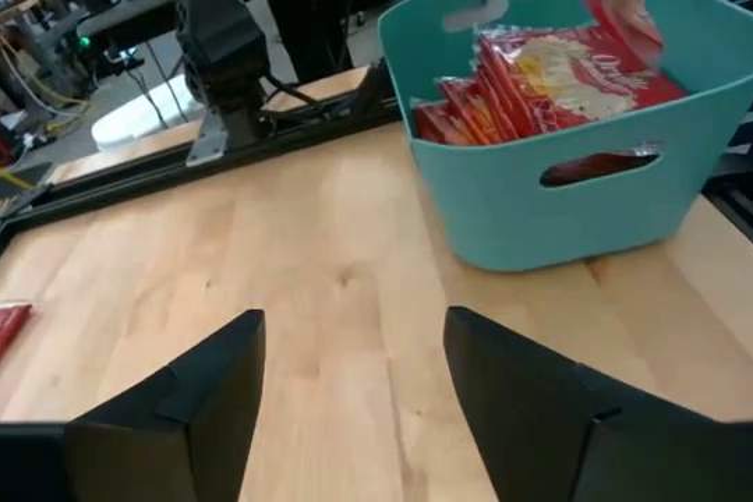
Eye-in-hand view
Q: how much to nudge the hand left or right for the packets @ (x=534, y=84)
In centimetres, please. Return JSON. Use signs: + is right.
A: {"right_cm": 13.4}
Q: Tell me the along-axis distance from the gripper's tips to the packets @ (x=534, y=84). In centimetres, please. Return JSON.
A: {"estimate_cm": 21.9}
